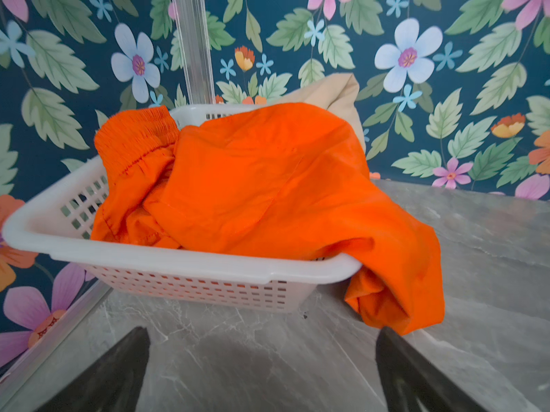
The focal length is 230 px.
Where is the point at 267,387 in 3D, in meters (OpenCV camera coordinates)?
(-0.006, 0.133, 0.178)

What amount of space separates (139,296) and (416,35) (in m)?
0.491

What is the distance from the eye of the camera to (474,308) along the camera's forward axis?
23.8cm

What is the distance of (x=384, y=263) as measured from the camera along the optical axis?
0.140 metres

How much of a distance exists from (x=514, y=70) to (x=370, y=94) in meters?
0.187

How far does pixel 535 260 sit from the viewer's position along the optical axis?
0.948 feet

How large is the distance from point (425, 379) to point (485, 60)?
17.94 inches

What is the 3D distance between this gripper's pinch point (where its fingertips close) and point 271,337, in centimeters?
12.9

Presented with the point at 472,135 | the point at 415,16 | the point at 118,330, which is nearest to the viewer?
the point at 118,330

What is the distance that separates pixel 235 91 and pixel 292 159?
27.1 centimetres

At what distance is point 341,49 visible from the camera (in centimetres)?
38.1

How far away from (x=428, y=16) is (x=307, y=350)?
17.20 inches

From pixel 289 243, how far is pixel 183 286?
0.330 feet

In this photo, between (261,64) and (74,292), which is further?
(261,64)

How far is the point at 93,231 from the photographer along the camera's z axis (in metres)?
0.198

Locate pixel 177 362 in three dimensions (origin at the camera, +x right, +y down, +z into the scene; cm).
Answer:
(-8.3, 12.4, 18.9)

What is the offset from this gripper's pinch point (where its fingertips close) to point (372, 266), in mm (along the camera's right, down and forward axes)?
(63, -18, 45)

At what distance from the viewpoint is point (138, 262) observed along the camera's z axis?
13.8 centimetres

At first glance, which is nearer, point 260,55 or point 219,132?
point 219,132

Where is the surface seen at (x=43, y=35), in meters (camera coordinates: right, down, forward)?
(-0.229, -0.158, 0.217)

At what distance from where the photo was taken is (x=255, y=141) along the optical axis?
294 millimetres

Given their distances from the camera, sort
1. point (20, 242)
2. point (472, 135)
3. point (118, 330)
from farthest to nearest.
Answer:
point (472, 135) → point (118, 330) → point (20, 242)

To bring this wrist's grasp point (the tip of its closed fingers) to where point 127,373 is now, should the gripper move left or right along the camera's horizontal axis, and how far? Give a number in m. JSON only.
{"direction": "left", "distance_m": 0.039}

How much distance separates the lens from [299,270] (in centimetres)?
13.4

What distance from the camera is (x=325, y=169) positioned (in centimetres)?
20.9

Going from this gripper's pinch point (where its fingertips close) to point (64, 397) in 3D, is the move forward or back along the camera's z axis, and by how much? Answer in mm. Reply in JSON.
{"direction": "back", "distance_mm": 39}
